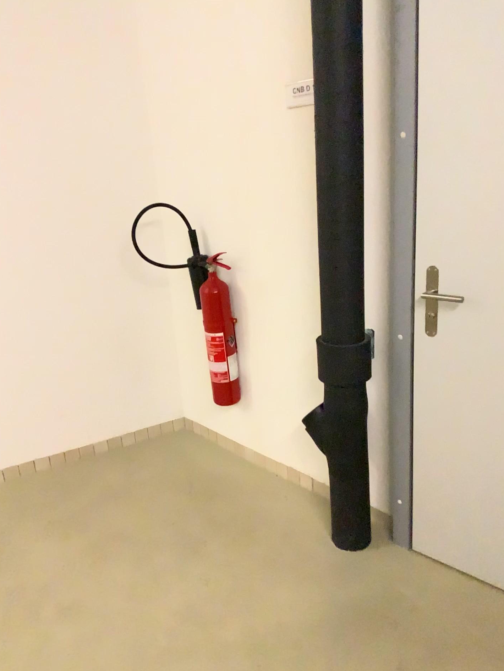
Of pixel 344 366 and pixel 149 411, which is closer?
pixel 344 366

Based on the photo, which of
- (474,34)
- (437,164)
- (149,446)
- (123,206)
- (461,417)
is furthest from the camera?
(149,446)

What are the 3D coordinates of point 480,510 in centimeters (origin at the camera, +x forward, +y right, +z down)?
(188, 76, 58)

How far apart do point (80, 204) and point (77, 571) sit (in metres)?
1.63

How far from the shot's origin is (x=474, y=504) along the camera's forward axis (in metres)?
1.89

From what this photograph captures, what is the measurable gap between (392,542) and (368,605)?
34cm

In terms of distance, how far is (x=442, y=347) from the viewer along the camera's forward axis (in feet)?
5.98

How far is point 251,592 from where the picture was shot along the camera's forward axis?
6.54 ft

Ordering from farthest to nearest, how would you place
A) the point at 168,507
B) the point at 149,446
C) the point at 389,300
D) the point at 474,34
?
the point at 149,446
the point at 168,507
the point at 389,300
the point at 474,34

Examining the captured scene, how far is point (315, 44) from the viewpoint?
5.54ft

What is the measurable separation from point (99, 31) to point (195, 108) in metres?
0.60

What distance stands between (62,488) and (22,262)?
1.09 m

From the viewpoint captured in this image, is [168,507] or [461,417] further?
[168,507]

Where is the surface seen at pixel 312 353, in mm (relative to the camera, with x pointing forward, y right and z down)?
(2330, 249, 73)

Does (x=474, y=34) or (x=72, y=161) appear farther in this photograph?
(x=72, y=161)

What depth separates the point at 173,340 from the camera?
3048mm

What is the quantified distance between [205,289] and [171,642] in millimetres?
1401

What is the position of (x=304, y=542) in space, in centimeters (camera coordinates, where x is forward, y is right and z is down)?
(222, 20, 81)

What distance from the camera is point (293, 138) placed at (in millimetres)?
2112

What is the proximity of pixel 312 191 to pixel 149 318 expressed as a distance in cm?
126

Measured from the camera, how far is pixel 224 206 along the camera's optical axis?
2.51m

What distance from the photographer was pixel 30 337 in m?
2.72

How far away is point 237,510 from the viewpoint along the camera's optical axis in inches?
96.9
